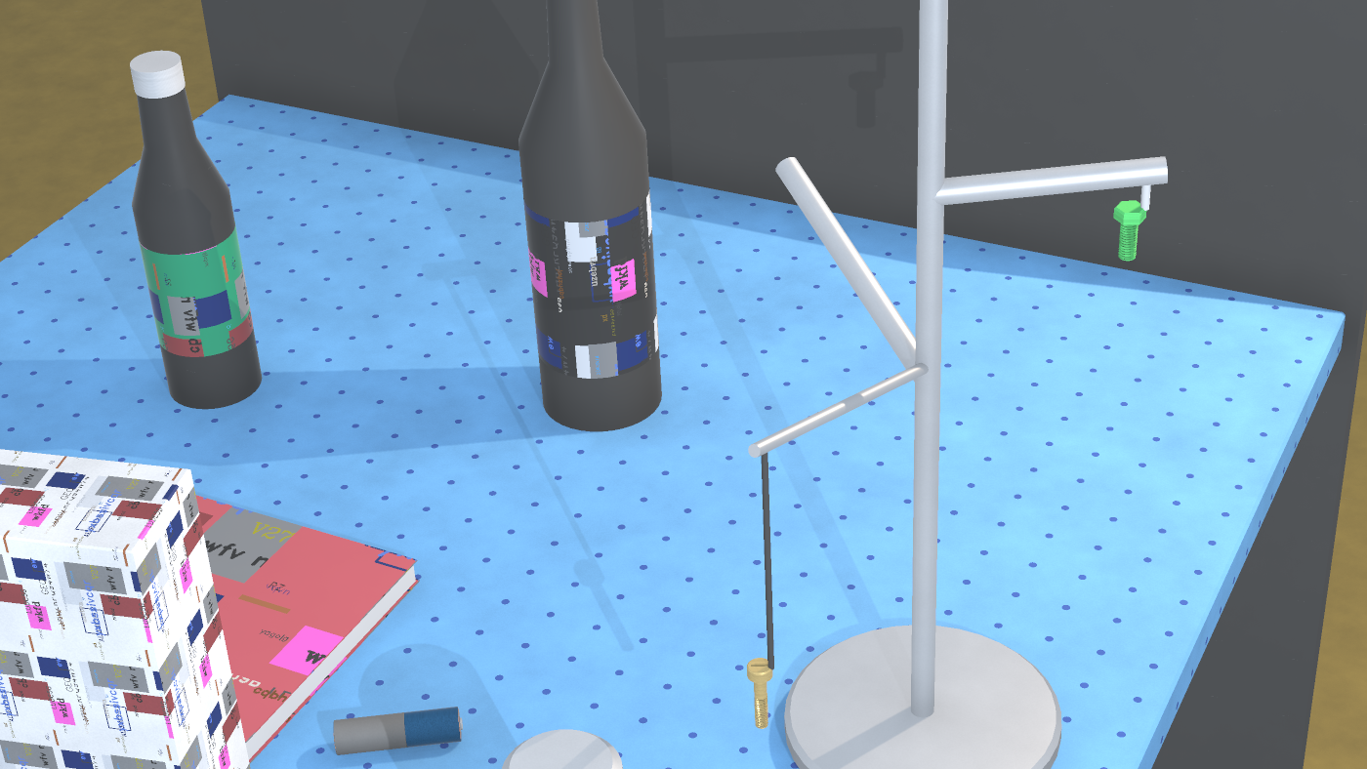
How far back from the lens is the bottle seen at (189, 248) (m)?
1.43 m
How far would I have to move to get from the bolt seen at (760, 678) to the bottle seen at (189, 248) in a straight line (m)?
0.57 m
Can you tell if the bolt seen at (760, 678) is closer to the camera than point (195, 101)? Reply YES or NO.
YES
From the battery seen at (397, 730), how far is point (243, 655) (m)?
0.11 m
Which is closer to where the photo was taken from, point (75, 657) or point (243, 655)?
point (75, 657)
Where along the depth axis is the battery seen at (397, 730), counting from the camera (m)?
1.21 m
